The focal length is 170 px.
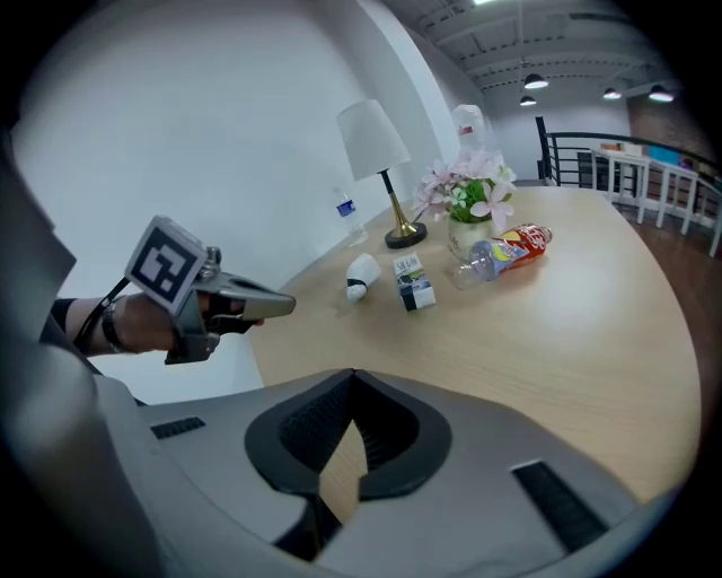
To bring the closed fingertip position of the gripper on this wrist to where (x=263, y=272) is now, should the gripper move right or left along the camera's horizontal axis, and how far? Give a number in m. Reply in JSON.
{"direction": "left", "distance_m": 0.350}

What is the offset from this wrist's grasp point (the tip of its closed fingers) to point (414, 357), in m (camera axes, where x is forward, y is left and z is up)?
(0.103, -0.082, -0.040)

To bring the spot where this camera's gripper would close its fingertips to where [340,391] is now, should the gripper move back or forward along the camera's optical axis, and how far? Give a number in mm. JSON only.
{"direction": "back", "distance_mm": 20}

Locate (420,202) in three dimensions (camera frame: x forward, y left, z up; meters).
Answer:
(0.293, -0.118, 0.161)

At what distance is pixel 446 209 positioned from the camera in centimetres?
26.4

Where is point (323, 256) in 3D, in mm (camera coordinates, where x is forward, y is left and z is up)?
(708, 147, 129)

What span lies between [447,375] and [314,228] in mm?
697

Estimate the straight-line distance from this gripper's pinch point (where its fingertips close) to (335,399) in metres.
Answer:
0.026

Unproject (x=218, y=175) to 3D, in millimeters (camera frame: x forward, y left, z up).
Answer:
(435, 492, 394)

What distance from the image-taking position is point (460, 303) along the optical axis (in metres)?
0.240

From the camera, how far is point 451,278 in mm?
291

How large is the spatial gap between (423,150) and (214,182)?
3.736 feet

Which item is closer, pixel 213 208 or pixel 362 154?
pixel 362 154

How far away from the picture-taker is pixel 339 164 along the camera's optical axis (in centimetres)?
71.6

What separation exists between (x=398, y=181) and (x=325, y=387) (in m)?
1.205

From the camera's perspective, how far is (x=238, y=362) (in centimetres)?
56.1

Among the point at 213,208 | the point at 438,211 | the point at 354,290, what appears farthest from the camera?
the point at 213,208

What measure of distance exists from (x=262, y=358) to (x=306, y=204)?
23.52 inches

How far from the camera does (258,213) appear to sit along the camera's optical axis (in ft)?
1.811

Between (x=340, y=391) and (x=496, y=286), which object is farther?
(x=496, y=286)

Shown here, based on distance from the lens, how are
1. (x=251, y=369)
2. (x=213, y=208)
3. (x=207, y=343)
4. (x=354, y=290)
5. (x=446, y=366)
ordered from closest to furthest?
(x=207, y=343) < (x=446, y=366) < (x=354, y=290) < (x=213, y=208) < (x=251, y=369)

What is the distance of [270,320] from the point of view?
0.473 meters

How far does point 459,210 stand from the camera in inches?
9.50

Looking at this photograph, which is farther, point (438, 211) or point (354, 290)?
point (354, 290)

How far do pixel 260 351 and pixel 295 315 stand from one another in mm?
126

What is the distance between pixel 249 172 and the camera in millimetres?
500

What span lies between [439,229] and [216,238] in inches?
28.60
